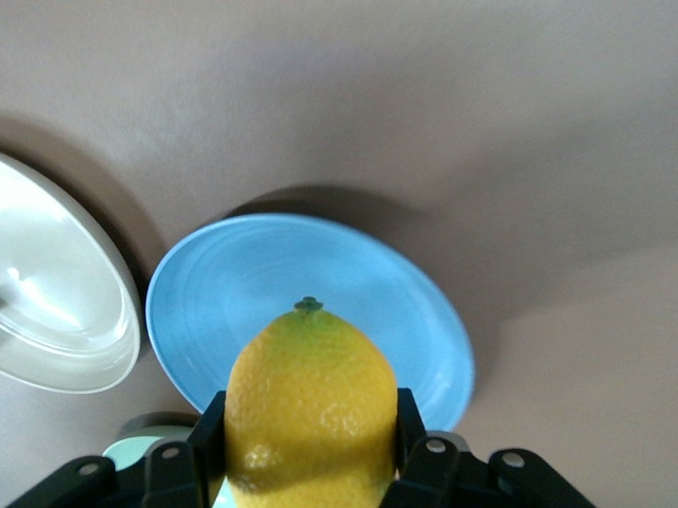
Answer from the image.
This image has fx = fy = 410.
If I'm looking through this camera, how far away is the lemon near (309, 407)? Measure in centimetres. 11.9
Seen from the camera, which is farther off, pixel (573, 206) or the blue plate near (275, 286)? blue plate near (275, 286)
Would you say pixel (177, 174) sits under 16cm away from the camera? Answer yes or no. No
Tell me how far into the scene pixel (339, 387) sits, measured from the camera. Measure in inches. 4.8
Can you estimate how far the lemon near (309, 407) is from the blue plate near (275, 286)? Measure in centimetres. 13.9
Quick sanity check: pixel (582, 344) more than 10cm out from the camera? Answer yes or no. Yes
